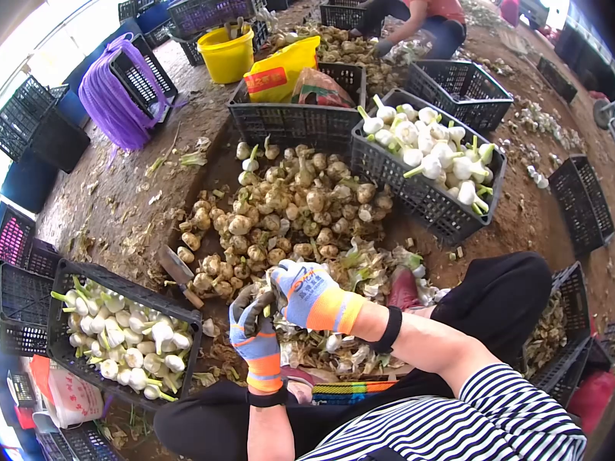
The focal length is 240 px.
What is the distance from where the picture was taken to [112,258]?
647 millimetres

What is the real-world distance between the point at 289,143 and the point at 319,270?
621mm

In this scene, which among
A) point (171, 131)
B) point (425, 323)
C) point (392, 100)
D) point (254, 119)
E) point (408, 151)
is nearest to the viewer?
point (425, 323)

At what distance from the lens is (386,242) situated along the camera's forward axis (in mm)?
719

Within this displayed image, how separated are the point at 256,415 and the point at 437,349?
0.285 meters

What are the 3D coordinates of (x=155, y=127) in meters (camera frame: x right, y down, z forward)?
(-0.669, -0.468, 0.823)

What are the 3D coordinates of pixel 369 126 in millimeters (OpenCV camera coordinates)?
(167, -284, 583)

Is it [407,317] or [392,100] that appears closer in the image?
[407,317]

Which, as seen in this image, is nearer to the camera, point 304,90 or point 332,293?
point 332,293

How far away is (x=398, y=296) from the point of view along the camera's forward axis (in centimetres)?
59.0

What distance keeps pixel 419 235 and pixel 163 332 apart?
2.537 ft

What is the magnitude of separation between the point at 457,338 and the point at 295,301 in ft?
0.781

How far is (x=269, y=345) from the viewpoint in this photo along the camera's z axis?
0.310 m

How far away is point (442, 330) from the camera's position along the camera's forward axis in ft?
0.898

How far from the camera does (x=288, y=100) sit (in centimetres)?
73.6

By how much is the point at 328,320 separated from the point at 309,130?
2.115 feet

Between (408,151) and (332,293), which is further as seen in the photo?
(408,151)

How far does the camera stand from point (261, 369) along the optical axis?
0.296 meters

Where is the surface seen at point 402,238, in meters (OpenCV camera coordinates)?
(0.304, 0.024, 0.715)

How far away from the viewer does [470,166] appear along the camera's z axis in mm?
512

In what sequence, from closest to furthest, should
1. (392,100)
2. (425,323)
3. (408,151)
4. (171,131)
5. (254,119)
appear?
(425,323), (408,151), (392,100), (254,119), (171,131)

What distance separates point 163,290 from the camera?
65.7cm

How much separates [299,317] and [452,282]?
0.582 meters
